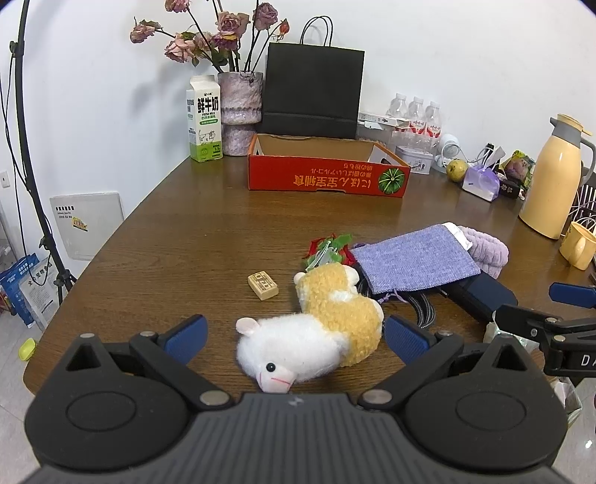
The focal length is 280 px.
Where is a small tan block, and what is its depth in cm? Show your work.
Pixel: (262, 285)
Edges: (254, 292), (272, 278)
Size in the image = sqrt((272 - 254)^2 + (292 - 278)^2) = 23 px
Actual size: about 2.5 cm
Distance from the camera = focal length * actual size / size in the image = 280 * 2.5 / 23 = 30.4 cm
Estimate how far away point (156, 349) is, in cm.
8.1
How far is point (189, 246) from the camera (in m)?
0.360
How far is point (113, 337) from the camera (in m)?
0.222
